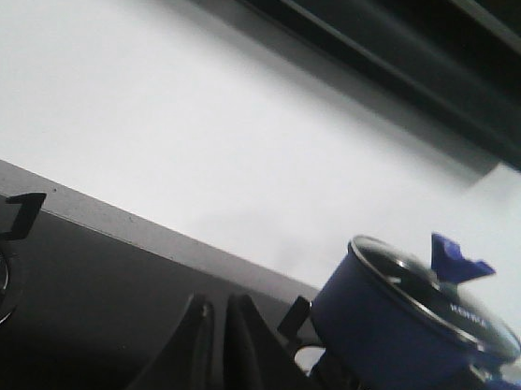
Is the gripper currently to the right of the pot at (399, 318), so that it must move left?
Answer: no
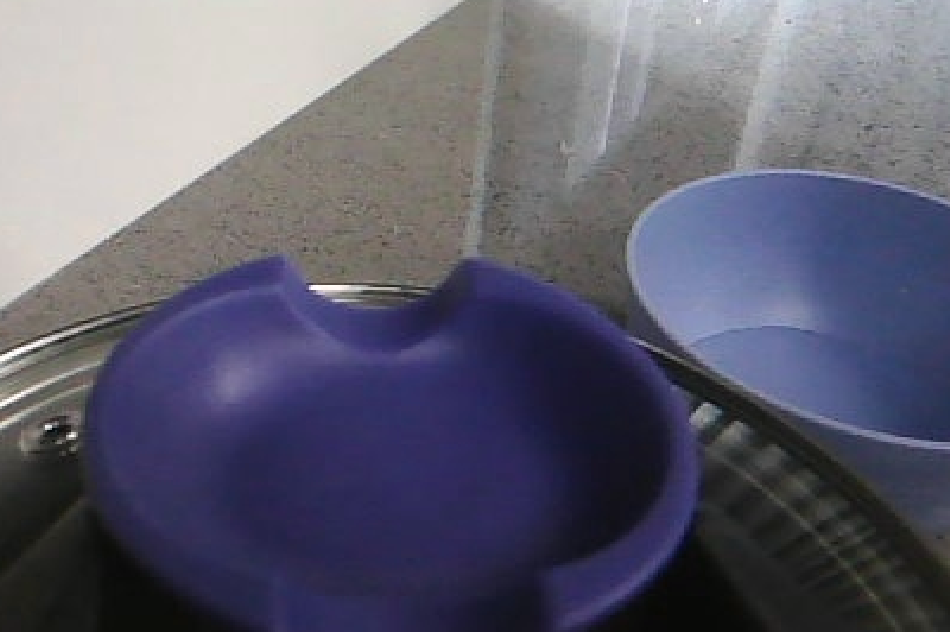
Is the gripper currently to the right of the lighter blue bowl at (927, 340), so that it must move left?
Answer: no
